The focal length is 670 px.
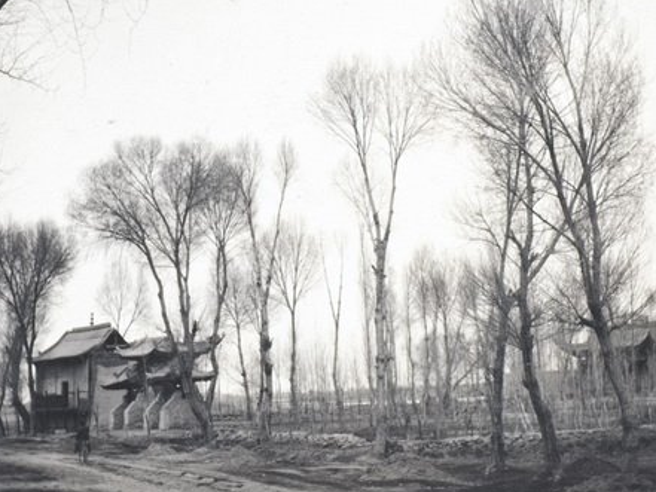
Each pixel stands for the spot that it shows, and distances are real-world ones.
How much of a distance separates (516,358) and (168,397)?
854 inches

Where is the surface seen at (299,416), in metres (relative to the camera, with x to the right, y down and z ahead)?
(-1.79, 10.80, 42.01)

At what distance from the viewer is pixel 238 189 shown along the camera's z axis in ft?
97.3

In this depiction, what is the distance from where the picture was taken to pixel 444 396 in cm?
4087

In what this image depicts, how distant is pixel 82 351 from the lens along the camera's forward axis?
143 feet

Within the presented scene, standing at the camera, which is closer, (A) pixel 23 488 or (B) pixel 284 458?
(A) pixel 23 488

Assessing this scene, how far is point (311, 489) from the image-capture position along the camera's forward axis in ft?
50.7

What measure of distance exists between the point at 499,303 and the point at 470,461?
6348 mm

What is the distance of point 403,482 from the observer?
1681 centimetres

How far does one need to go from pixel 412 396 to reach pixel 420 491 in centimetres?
1895

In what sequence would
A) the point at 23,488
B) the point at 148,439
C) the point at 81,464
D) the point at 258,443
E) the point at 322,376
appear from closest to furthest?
the point at 23,488 → the point at 81,464 → the point at 258,443 → the point at 148,439 → the point at 322,376

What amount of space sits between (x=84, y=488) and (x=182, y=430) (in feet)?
76.5

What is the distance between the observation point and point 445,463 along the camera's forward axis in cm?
2017

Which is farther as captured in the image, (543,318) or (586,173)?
(543,318)

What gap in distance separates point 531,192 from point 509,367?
19.8 m

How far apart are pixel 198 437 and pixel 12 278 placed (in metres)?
14.1

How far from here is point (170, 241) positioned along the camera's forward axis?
1125 inches

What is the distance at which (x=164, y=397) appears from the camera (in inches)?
1635

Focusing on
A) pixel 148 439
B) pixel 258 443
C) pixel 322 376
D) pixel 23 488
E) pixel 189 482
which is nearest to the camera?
pixel 23 488

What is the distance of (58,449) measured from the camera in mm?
28359

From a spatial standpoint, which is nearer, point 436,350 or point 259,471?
point 259,471

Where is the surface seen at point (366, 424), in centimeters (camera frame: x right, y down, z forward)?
(222, 1031, 3844)

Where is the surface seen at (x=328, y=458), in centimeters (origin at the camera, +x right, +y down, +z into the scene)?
(0, 741, 2316)
